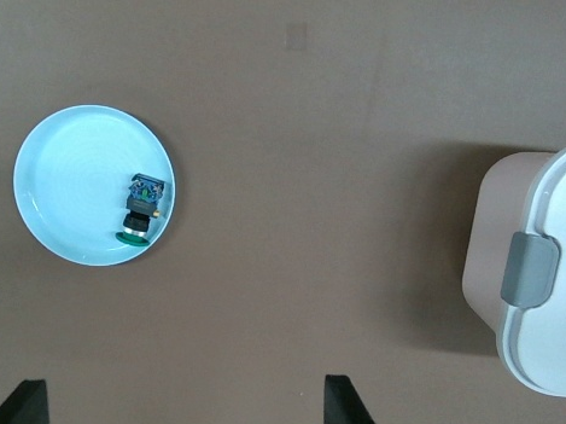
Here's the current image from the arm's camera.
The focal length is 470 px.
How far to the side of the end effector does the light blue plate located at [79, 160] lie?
150mm to the left.
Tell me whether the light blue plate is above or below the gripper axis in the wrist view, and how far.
84mm up.
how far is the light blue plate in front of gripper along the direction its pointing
378mm.
